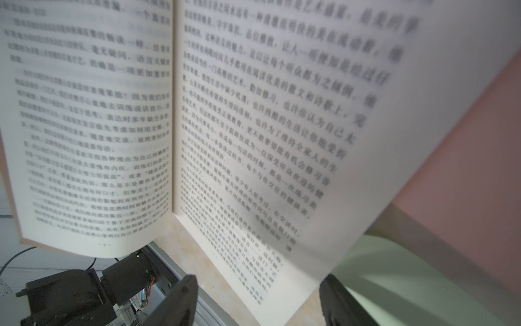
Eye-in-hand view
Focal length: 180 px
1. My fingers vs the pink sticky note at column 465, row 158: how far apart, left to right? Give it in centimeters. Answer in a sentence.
Lining my fingers up with the pink sticky note at column 465, row 158 takes a sideways move of 6.1 centimeters right.
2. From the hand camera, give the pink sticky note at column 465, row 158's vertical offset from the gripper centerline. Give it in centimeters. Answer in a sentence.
The gripper's vertical error to the pink sticky note at column 465, row 158, expressed in its own frame, is 6.6 centimeters up.
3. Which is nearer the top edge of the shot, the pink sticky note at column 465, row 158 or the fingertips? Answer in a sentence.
The pink sticky note at column 465, row 158 is nearer the top of the shot than the fingertips.
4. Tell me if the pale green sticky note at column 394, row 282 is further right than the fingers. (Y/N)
Y
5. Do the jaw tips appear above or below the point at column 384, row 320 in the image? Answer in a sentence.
In the image, the jaw tips are above the point at column 384, row 320.
